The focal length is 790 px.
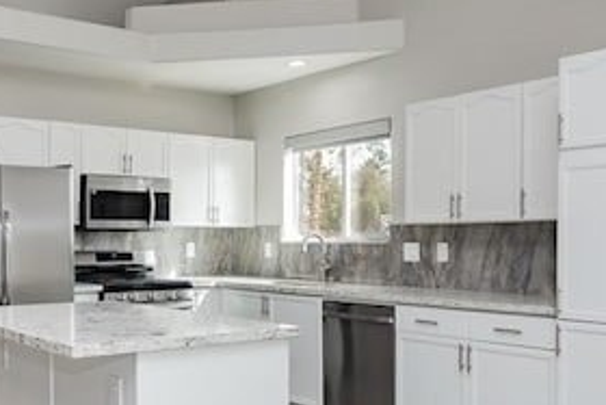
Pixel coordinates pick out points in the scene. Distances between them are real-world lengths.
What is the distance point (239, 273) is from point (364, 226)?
1.60 metres

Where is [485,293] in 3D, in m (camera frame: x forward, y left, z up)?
(4.68, -1.09, -0.54)

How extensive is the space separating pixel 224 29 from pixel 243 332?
11.8 feet

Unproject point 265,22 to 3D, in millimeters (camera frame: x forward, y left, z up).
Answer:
(5749, 269, 1268)

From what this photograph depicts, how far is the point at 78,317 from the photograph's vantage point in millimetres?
3075

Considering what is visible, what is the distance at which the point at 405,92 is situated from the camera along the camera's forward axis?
17.8 ft

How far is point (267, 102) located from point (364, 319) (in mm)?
2702

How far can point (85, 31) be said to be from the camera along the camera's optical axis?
5.46m

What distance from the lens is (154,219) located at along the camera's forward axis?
6146 mm

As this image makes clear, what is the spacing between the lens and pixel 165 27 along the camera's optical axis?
5.84m

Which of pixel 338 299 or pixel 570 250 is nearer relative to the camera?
pixel 570 250

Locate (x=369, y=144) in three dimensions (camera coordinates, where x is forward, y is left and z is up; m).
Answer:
(5.80, -0.48, 0.42)

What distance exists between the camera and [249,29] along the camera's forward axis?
572cm

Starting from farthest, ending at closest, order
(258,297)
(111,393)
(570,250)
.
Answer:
(258,297) > (570,250) > (111,393)

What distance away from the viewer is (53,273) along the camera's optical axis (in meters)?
5.02

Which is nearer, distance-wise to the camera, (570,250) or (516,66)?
(570,250)

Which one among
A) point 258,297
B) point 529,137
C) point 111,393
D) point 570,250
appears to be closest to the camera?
point 111,393

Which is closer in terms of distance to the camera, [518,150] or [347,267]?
[518,150]

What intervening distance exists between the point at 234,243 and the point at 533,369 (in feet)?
12.2

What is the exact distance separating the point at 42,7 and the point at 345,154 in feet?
9.73

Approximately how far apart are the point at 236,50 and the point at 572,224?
2871mm

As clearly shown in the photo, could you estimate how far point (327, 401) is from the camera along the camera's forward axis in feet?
16.1

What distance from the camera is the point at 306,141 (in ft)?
20.7
